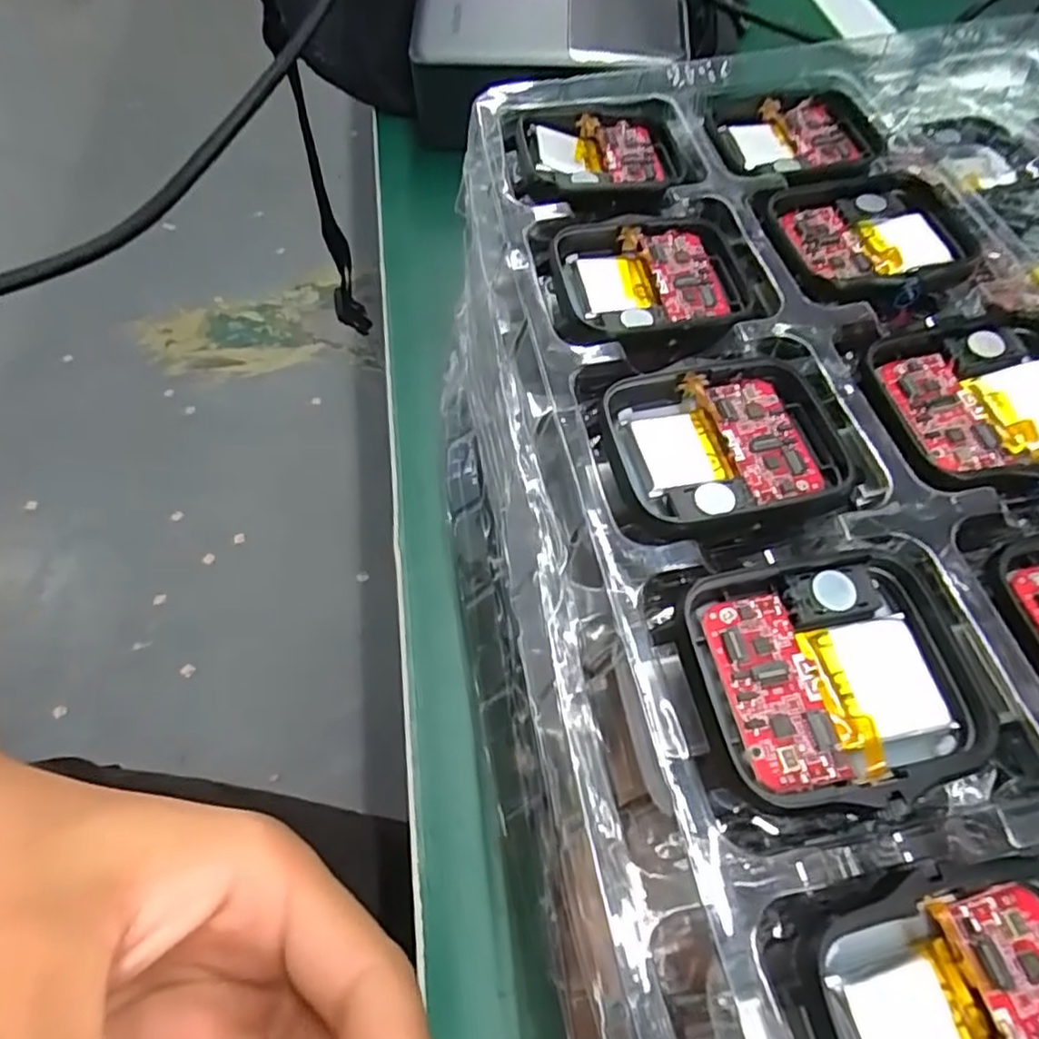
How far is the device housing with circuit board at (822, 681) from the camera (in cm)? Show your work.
Opposite edges: (711, 714), (996, 716)
True size ≈ 4.5 cm
Size in pixels = √((996 - 711)² + (716 - 714)²) = 285 px
Focal length ≈ 680 px
Depth = focal length · true size / size in pixels = 680 · 4.5 / 285 = 10.7 cm
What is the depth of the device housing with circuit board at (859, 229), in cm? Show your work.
Opposite edges: (776, 248), (960, 224)
True size ≈ 4.5 cm
Size in pixels = √((960 - 776)² + (248 - 224)²) = 186 px
Depth = focal length · true size / size in pixels = 680 · 4.5 / 186 = 16.5 cm
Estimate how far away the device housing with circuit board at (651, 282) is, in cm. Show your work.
Opposite edges: (554, 287), (743, 274)
True size ≈ 4.4 cm
Size in pixels = √((743 - 554)² + (287 - 274)²) = 189 px
Depth = focal length · true size / size in pixels = 680 · 4.4 / 189 = 15.8 cm
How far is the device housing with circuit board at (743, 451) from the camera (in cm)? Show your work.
Opposite edges: (605, 451), (847, 451)
True size ≈ 4.7 cm
Size in pixels = 847 - 605 = 242 px
Depth = focal length · true size / size in pixels = 680 · 4.7 / 242 = 13.2 cm
